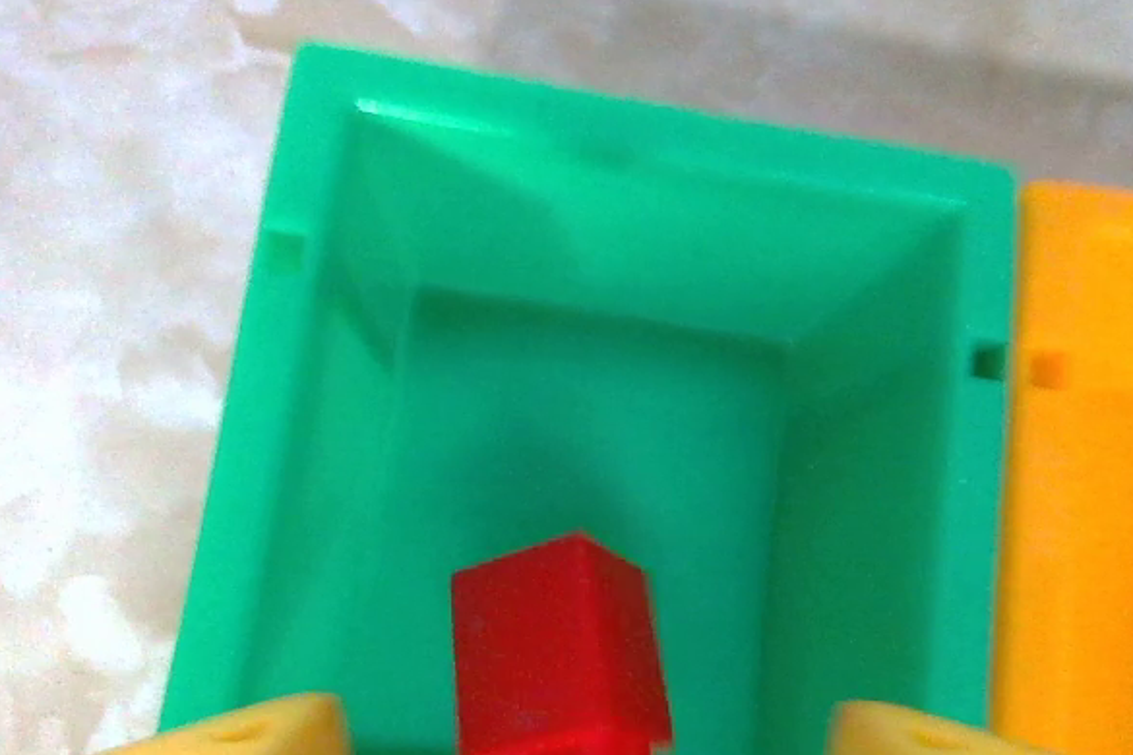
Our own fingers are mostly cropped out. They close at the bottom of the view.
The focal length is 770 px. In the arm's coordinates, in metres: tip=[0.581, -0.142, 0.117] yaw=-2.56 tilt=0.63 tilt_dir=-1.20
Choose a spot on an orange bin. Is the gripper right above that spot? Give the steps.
Orange bin: pixel (1104, 645)
Spot straight below the gripper: (548, 685)
Error right in the picture: about 0.151 m
Error up in the picture: about 0.004 m
Picture right, in the arm's axes = (cos(yaw), sin(yaw)) = (cos(-2.56), sin(-2.56)) = (-0.836, -0.549)
Picture up, in the arm's axes = (-sin(yaw), cos(yaw)) = (0.549, -0.836)
Move = error right * picture right + error up * picture up = 0.151 * (-0.836, -0.549) + 0.004 * (0.549, -0.836) = (-0.124, -0.086) m
Goal = tip + move = (0.581, -0.142) + (-0.124, -0.086) = (0.457, -0.228) m
Distance to move = sqrt((-0.124)^2 + (-0.086)^2) = 0.151 m
Lined up (within 0.02 m)? 0.151 >= 0.02, so no
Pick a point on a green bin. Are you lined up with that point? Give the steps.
Green bin: pixel (700, 341)
Spot straight below the gripper: (548, 685)
Error right in the picture: about 0.042 m
Error up in the picture: about 0.080 m
Picture right, in the arm's axes = (cos(yaw), sin(yaw)) = (cos(-2.56), sin(-2.56)) = (-0.836, -0.549)
Picture up, in the arm's axes = (-sin(yaw), cos(yaw)) = (0.549, -0.836)
Move = error right * picture right + error up * picture up = 0.042 * (-0.836, -0.549) + 0.080 * (0.549, -0.836) = (0.009, -0.090) m
Goal = tip + move = (0.581, -0.142) + (0.009, -0.090) = (0.590, -0.232) m
Distance to move = sqrt(0.009^2 + (-0.090)^2) = 0.090 m
Lined up (within 0.02 m)? 0.090 >= 0.02, so no
